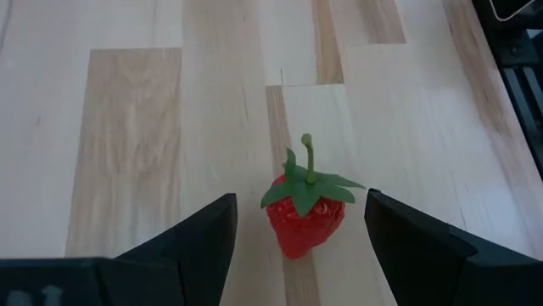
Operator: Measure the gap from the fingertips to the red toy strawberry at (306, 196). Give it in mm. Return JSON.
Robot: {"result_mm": 11}
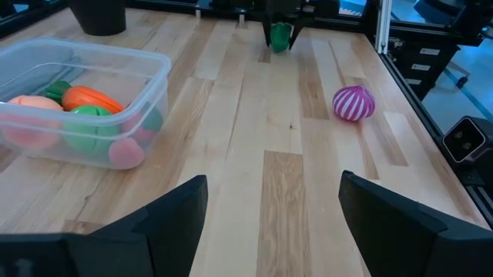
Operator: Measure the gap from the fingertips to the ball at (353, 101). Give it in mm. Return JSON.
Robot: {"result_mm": 270}
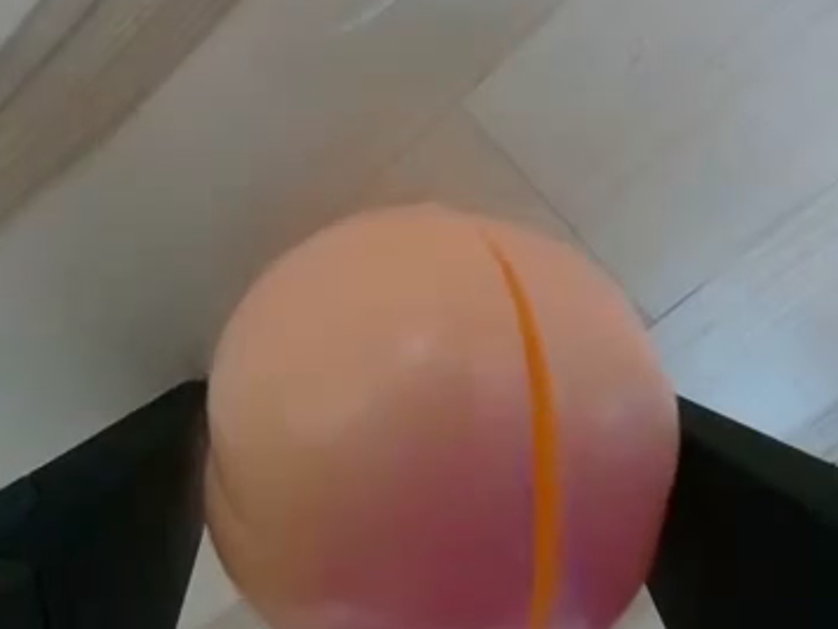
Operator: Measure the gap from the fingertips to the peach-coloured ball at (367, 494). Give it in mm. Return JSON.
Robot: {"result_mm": 33}
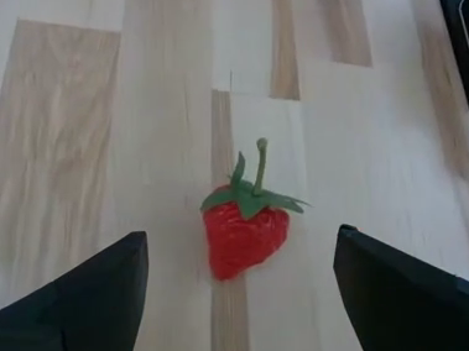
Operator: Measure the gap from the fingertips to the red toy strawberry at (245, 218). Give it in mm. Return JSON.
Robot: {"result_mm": 26}
